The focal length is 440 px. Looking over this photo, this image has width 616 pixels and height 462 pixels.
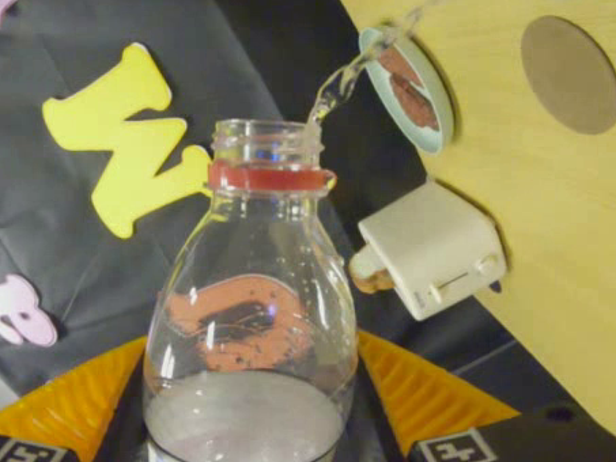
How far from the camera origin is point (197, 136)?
30.11 inches

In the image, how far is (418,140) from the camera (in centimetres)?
61.2

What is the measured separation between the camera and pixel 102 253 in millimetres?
833

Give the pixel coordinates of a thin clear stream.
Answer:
(392, 38)

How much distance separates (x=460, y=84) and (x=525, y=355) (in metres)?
0.82

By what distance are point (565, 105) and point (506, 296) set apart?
1.544ft

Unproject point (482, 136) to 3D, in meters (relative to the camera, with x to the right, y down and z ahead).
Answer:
(0.199, -0.112, 0.455)

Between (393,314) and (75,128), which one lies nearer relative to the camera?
(75,128)

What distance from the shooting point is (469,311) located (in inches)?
37.77

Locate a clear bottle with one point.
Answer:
[249, 337]

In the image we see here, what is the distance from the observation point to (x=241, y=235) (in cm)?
9.8

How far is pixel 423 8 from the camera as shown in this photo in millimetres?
381

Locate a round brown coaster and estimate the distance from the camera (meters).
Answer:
[569, 74], 0.252 meters

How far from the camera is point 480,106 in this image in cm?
41.5

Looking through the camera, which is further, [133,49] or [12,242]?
[12,242]

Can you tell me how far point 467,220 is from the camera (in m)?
0.59

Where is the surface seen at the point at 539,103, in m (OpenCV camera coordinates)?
(0.198, -0.109, 0.315)

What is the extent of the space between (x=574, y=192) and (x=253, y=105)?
583 mm

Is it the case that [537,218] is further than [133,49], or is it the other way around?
[133,49]

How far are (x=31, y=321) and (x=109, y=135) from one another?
564 millimetres
